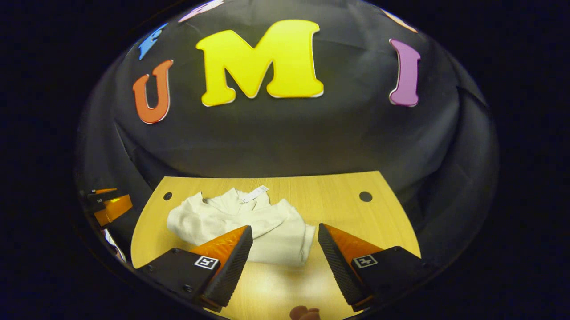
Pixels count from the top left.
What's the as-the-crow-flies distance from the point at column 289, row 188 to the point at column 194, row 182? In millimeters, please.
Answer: 480 mm.
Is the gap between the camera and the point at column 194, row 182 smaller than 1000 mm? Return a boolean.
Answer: True
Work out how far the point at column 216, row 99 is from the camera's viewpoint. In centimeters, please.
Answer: 36.5 cm.
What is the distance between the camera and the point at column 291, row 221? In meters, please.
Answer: 0.437 m.
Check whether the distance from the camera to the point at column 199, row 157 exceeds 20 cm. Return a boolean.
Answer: True
